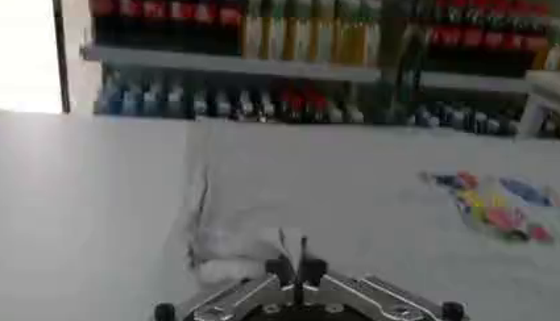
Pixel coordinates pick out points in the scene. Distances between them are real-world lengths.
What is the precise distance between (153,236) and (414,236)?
0.712ft

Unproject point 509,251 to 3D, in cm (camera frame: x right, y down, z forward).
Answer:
(19.3, 7.7, 36.9)

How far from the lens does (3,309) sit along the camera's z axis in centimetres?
25.0

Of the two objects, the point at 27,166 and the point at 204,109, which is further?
the point at 204,109

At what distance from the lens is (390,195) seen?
0.440 meters

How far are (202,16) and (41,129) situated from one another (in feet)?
2.727

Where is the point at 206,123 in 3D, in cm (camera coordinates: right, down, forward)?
(-9.7, -4.9, 56.6)

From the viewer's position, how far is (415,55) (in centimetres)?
120.9

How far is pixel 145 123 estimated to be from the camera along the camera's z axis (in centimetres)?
54.7

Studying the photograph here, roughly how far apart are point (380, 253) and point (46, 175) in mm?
307

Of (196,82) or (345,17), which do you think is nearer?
(345,17)

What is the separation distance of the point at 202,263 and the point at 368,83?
3.998 feet

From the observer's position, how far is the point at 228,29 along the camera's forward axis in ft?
4.170

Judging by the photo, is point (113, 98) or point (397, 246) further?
point (113, 98)

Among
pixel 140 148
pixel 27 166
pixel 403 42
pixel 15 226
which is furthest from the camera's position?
pixel 403 42

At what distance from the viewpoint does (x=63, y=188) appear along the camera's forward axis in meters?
0.380

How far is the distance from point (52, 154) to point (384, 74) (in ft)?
3.574

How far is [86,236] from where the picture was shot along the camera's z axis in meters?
0.323

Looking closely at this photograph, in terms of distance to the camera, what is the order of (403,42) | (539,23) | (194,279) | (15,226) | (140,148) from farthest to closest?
(539,23) → (403,42) → (140,148) → (15,226) → (194,279)

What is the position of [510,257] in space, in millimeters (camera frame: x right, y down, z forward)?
(191, 80, 363)

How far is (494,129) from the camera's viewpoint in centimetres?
148.9

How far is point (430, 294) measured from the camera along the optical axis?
1.009 feet

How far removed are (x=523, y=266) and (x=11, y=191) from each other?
431mm
